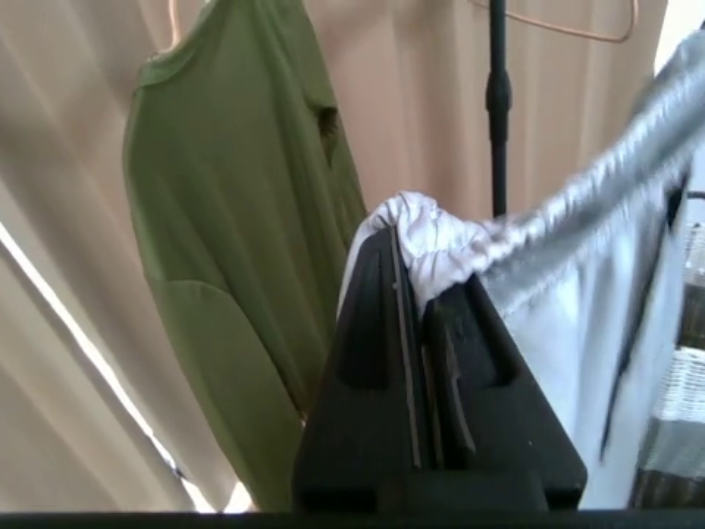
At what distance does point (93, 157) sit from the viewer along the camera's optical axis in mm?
557

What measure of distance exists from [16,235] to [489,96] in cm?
57.9

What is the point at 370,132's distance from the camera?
2.394ft

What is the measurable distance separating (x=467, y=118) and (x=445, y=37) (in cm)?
14.4

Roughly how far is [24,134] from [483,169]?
0.700 metres

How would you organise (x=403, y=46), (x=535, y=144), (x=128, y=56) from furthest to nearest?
(x=535, y=144) > (x=403, y=46) > (x=128, y=56)

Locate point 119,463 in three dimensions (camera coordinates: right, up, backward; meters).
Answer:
(-0.368, -0.316, -0.774)

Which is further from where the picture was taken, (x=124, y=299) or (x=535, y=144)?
(x=535, y=144)

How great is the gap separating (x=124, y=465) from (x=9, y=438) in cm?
16.8

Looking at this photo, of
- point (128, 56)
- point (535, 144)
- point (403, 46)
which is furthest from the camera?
point (535, 144)

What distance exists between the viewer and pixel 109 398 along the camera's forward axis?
2.331ft

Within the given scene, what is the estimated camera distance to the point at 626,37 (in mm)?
872

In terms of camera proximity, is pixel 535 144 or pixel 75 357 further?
pixel 535 144

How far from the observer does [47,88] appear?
506 mm

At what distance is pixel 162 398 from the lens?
2.499ft

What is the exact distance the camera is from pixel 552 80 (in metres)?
0.862

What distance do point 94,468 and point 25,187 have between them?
0.461 m

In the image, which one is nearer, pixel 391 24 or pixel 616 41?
pixel 391 24

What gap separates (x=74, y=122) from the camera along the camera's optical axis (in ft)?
1.742

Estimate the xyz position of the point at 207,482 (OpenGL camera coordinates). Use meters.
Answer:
(-0.266, -0.403, -0.895)

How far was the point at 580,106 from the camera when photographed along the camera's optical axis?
3.057ft

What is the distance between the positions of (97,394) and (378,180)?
0.524 metres

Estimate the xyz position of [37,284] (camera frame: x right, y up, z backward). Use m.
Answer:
(-0.378, -0.024, -0.590)
